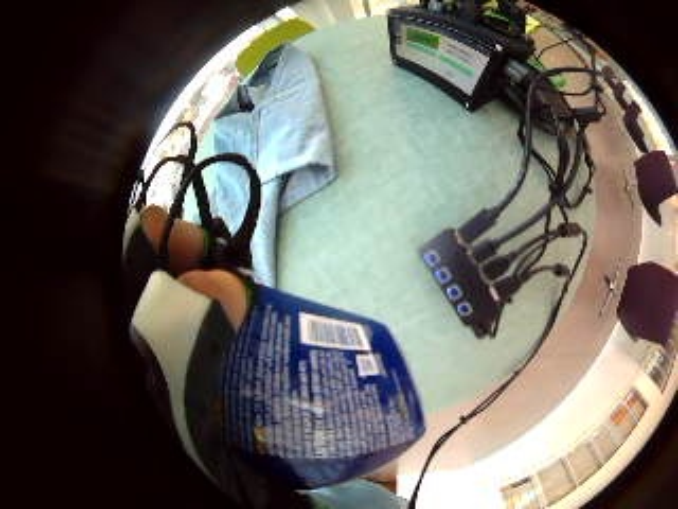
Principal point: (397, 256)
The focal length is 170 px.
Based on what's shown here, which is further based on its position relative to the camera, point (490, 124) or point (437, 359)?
point (437, 359)

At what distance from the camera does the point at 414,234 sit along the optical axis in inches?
6.65

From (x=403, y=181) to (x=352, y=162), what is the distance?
57 millimetres

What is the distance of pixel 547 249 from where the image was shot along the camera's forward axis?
0.158 metres

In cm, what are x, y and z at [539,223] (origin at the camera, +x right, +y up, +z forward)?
(16.3, 3.8, 15.4)

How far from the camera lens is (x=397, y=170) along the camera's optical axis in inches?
6.19

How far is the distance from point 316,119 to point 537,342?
1.324 ft

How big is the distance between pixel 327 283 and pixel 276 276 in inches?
3.05

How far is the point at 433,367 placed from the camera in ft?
0.666

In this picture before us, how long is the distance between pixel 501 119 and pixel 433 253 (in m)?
0.183

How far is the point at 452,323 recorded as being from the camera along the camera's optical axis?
187 millimetres

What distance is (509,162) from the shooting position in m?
0.146

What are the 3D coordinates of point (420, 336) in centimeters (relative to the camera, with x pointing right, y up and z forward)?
(2.7, -9.5, 19.3)

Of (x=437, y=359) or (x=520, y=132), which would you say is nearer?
(x=520, y=132)

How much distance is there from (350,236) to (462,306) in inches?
5.03

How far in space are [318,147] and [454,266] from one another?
0.168 metres

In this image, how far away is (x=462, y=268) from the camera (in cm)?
13.8

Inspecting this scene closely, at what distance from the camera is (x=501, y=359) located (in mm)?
195

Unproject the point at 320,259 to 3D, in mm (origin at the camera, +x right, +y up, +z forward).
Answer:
(-84, -4, 180)

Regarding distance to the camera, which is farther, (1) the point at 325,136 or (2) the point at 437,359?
(2) the point at 437,359

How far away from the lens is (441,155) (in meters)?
0.152
